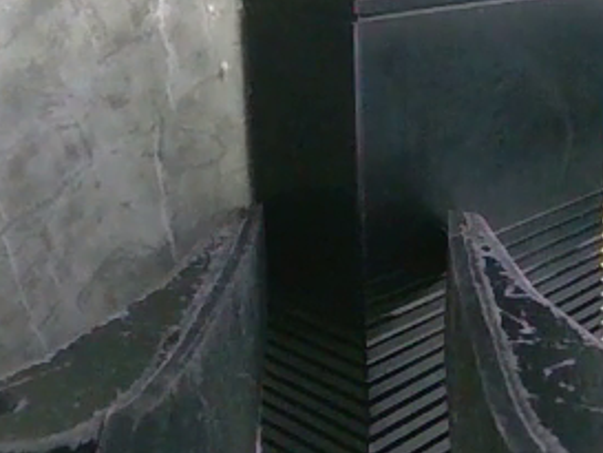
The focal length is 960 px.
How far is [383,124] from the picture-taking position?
0.442ft

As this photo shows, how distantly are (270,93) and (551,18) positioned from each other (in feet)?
0.159

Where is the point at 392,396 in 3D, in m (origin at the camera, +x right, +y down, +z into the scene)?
(0.014, 0.025, 0.148)

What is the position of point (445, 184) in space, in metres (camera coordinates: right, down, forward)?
(0.022, -0.007, 0.146)

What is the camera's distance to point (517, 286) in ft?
0.354

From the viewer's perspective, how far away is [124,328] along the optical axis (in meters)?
0.099

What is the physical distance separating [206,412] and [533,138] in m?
0.088

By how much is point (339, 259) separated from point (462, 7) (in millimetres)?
42

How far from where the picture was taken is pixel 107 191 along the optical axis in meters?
0.140

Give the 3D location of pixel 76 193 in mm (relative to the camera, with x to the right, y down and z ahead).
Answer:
(-31, -5, 137)

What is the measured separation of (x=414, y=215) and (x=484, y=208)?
17mm

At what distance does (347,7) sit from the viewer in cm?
12.8

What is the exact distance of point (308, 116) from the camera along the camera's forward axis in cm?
13.8

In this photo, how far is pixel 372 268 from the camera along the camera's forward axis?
13.9cm

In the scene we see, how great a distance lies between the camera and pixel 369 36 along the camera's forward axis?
129 millimetres

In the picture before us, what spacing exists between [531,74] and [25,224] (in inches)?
3.18

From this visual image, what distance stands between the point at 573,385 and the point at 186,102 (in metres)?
0.082

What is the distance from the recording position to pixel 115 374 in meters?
0.087
